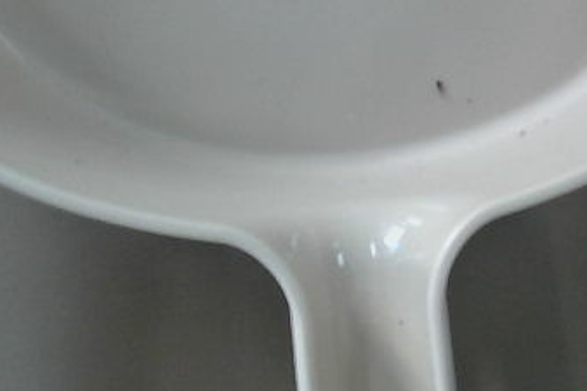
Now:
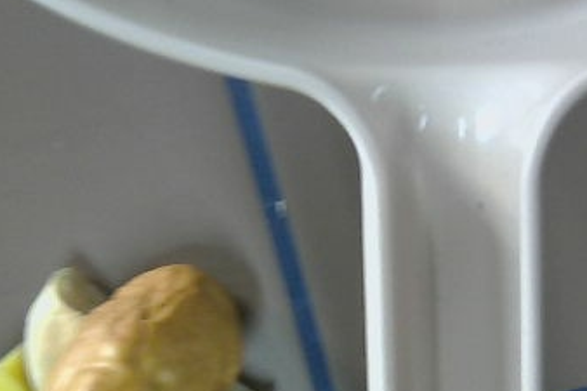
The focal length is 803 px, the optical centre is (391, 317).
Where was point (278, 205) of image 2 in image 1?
out of view
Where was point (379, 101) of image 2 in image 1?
moved
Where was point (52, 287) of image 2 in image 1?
out of view
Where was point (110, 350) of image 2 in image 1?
out of view
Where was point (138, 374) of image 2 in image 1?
out of view
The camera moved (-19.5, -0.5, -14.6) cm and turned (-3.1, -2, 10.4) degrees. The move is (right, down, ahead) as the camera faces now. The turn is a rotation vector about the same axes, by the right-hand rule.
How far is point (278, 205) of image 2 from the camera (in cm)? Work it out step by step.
Same point in image 1: out of view, so can't triangulate
Depth ≈ 33.6 cm
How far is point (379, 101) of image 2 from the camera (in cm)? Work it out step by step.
Same point in image 1: it moved, so can't triangulate
Depth ≈ 14.6 cm
